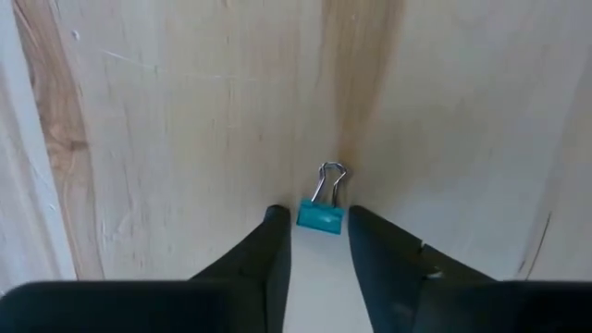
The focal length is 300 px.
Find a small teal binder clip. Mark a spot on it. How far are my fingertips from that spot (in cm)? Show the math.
Where the fingertips would meet: pixel (325, 221), depth ≈ 11.0 cm
Small teal binder clip: pixel (319, 215), depth ≈ 10.4 cm
Ahead = object depth - fingertip depth = 10.4 - 11.0 = -0.6 cm
Right of the fingertips ≈ -0.3 cm
Down from the fingertips ≈ -0.3 cm
Total distance = sqrt(ahead^2 + right^2 + down^2) = sqrt((-0.6)^2 + (-0.3)^2 + (-0.3)^2) = 0.7 cm
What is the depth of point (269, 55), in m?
0.092
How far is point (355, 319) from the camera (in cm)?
12.5
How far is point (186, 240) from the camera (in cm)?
11.4
